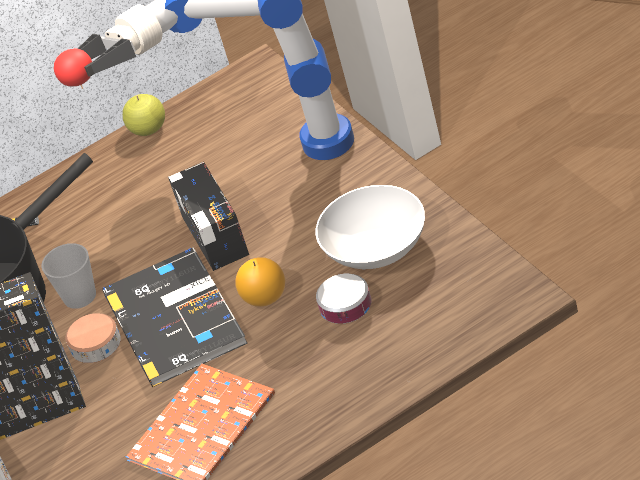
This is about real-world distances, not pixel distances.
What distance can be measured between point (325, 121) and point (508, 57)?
63.56 inches

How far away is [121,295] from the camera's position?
3.461 metres

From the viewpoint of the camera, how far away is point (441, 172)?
486.8 centimetres

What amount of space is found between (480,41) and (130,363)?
2066mm

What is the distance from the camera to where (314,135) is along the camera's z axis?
11.855 feet

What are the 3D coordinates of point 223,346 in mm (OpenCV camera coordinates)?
(-153, 169, 3329)

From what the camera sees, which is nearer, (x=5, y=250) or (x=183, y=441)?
(x=183, y=441)

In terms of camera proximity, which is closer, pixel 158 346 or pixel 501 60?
pixel 158 346

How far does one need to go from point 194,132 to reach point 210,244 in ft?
1.222

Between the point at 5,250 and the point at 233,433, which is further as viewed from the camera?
the point at 5,250

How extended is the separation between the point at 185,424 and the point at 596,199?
5.638ft

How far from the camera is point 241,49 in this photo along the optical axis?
17.622ft

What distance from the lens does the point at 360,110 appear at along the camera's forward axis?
5.059 metres

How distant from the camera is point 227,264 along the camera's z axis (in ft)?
11.434

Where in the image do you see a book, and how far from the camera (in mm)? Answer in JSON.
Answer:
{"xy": [174, 316], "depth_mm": 3397}

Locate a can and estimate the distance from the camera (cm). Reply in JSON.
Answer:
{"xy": [343, 298], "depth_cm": 331.9}

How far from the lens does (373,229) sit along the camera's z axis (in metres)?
3.465

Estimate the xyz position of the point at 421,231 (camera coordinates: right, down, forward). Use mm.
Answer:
(163, -14, 3375)

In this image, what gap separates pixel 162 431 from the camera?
10.602 feet
